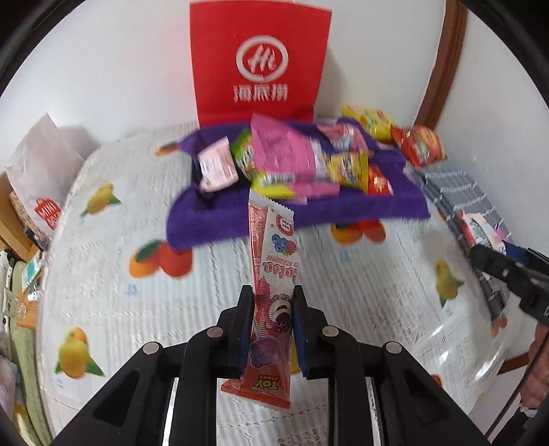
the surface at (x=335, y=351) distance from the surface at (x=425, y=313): 217 mm.
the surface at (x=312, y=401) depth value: 144 mm.
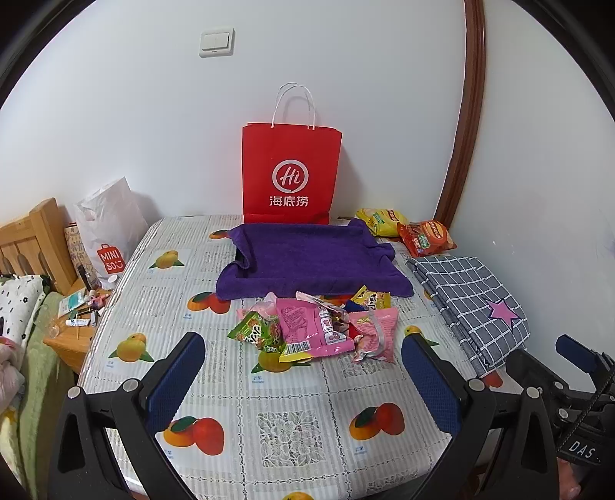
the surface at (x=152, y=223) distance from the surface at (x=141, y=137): 281 mm.
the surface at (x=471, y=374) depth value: 316 mm.
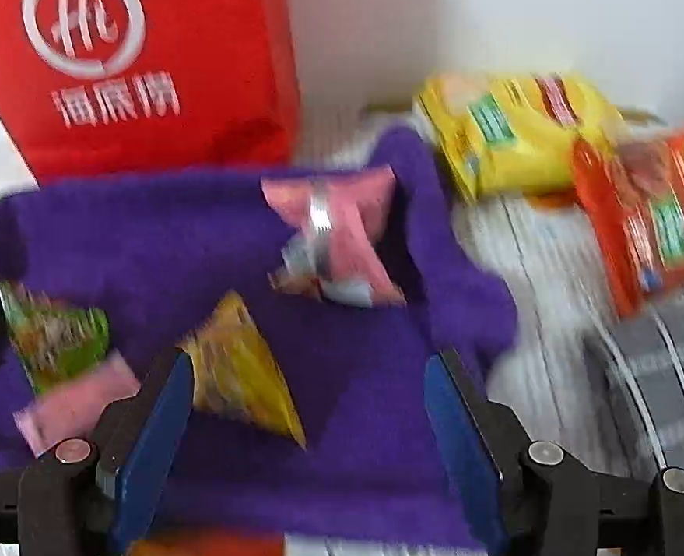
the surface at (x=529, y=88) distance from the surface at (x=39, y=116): 370 mm.
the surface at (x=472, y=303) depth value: 238 mm.
